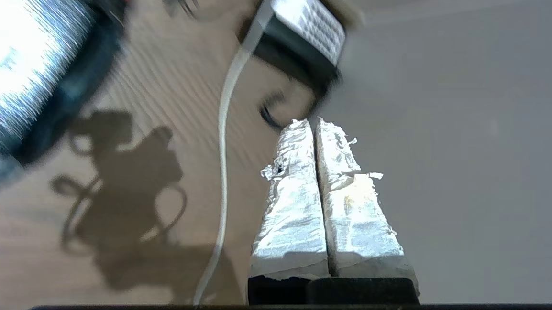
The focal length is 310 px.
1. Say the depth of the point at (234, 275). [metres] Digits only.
0.684
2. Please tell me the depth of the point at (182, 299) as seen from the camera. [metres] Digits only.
0.609
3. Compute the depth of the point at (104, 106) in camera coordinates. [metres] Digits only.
0.469
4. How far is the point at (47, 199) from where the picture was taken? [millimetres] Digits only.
448
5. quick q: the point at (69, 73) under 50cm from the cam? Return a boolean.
True
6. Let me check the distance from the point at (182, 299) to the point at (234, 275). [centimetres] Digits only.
12.0
